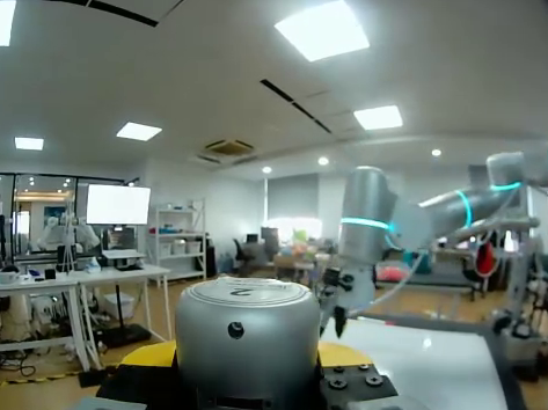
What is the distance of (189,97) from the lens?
263.5cm

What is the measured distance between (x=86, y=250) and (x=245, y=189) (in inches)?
160.94

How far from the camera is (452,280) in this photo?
1.31m

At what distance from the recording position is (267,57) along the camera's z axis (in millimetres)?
2011

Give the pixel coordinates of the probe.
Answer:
(248, 392)

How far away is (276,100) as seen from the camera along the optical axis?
283.8cm

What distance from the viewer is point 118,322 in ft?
6.91

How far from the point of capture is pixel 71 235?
2012 mm

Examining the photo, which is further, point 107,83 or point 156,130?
point 156,130

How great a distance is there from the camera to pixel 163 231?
426.9 centimetres

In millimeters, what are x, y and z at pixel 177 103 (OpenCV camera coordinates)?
(-1153, -1303, 2718)

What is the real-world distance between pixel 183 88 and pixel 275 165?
3044mm

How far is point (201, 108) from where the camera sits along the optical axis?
291.2 cm

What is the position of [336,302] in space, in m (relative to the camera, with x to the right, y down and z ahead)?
(0.127, 0.189, 0.447)

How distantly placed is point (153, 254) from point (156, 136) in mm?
2202

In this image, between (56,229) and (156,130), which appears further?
(156,130)

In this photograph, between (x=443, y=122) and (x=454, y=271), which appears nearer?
(x=454, y=271)

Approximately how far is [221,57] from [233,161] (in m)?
3.41
